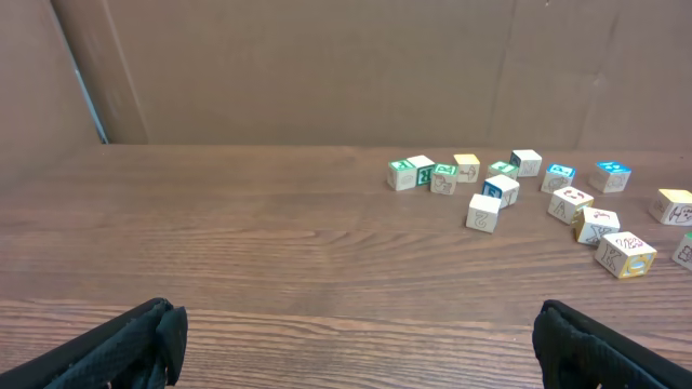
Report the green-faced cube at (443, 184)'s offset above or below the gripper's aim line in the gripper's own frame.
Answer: It's 11.9 centimetres down in the gripper's frame.
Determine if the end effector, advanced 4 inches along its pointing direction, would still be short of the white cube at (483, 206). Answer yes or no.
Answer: yes
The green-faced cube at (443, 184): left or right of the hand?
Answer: Confirmed: right.
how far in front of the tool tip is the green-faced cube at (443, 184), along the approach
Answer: 35.1 centimetres more.
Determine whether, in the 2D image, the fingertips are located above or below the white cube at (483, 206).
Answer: In the 2D image, the fingertips are below the white cube at (483, 206).
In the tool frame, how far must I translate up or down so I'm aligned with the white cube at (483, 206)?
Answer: You'd move 10.8 centimetres down.
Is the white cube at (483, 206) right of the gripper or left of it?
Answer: Right, judging by the image.
